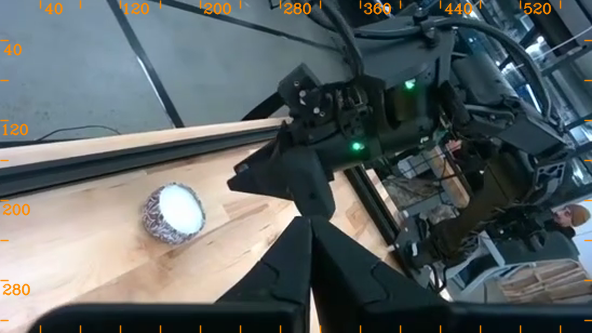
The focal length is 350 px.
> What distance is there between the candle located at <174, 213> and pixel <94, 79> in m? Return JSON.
{"result_m": 1.421}
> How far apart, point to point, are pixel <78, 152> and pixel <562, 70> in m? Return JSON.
{"result_m": 4.071}
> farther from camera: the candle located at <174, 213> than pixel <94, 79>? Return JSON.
{"result": false}
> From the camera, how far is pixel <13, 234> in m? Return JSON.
{"result_m": 0.260}
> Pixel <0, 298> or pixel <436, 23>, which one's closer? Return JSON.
{"result": "pixel <0, 298>"}
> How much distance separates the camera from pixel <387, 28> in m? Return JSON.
{"result_m": 0.293}
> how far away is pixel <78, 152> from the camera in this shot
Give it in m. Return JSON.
{"result_m": 0.327}
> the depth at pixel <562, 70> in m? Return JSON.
{"result_m": 3.306}
